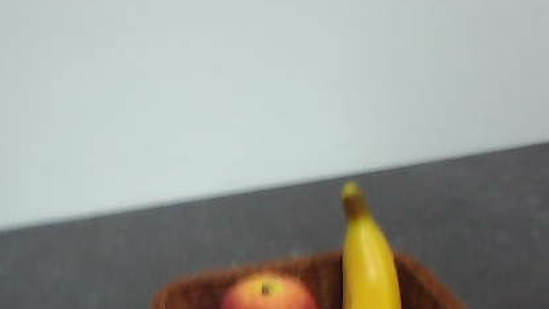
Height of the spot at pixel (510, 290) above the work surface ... 0 centimetres
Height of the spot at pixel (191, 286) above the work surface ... 6 centimetres
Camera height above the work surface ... 29 centimetres
